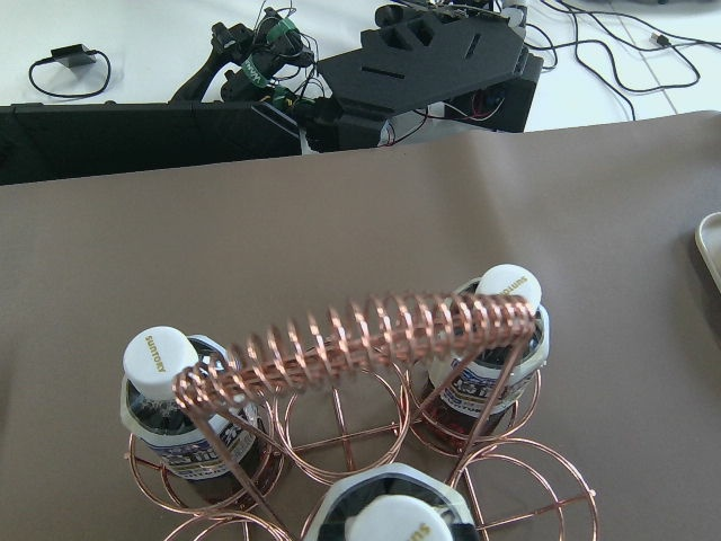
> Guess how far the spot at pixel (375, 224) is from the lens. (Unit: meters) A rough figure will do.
about 0.53 m
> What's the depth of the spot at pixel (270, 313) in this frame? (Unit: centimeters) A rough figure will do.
about 48 cm
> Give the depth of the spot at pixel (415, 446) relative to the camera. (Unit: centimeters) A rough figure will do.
about 42 cm
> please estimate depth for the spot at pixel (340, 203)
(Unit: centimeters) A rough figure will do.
about 54 cm
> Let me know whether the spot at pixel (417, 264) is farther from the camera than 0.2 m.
yes
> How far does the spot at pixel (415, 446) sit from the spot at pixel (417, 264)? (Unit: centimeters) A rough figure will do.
about 17 cm
